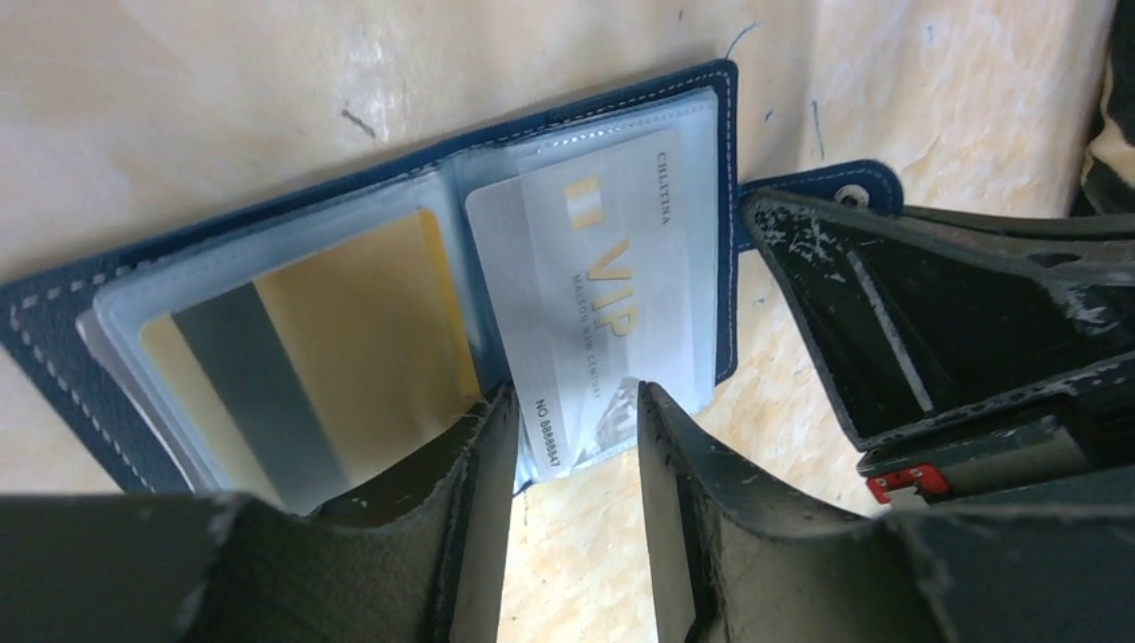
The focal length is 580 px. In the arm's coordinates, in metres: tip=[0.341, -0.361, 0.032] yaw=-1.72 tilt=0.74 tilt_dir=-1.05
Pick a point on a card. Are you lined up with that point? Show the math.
Card: at (577, 224)
Spot straight below the gripper: (568, 389)
Gap right in the picture ≈ 0.003 m
Gap up in the picture ≈ 0.044 m
Picture right, in the arm's axes = (cos(yaw), sin(yaw)) = (cos(-1.72), sin(-1.72)) = (-0.149, -0.989)
Picture up, in the arm's axes = (-sin(yaw), cos(yaw)) = (0.989, -0.149)
Move = gap right × picture right + gap up × picture up = 0.003 × (-0.149, -0.989) + 0.044 × (0.989, -0.149) = (0.043, -0.010) m
Target = tip + move = (0.341, -0.361) + (0.043, -0.010) = (0.384, -0.371) m
Length of the move = √(0.043² + (-0.010)²) = 0.044 m
Lined up (within 0.02 m)? 0.044 ≥ 0.02, so no
